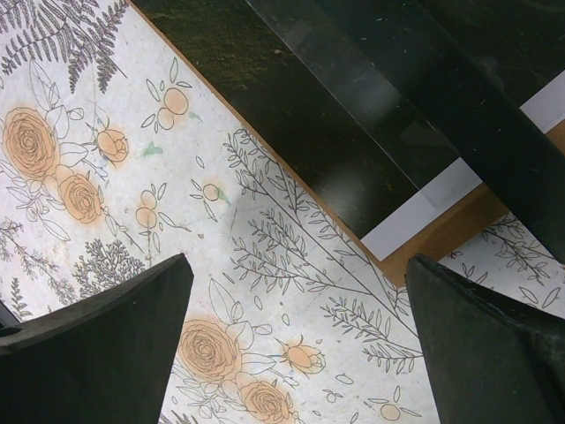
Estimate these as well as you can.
Estimate depth: the spot at pixel <431, 359>. approximately 118 mm
For this image, is the camera closer to the spot at pixel <63, 71> or not, when compared with the spot at pixel <26, 203>? yep
Estimate the true distance between the spot at pixel <35, 379> and the spot at pixel <431, 359>. approximately 105 mm
please estimate depth for the spot at pixel <305, 346> approximately 182 mm
